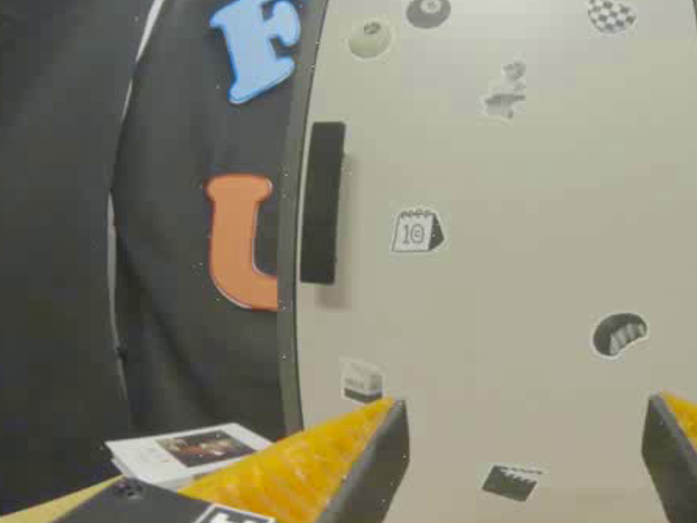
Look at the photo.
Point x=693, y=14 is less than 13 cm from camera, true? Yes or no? No.
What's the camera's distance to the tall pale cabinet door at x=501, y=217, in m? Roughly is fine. 0.39 m.
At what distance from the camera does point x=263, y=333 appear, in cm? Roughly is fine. 97 cm.
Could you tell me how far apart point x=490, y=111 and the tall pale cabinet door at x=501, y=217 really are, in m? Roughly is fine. 0.11 m.
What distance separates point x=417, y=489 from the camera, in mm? 422 mm.
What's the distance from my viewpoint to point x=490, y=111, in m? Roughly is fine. 0.39 m.
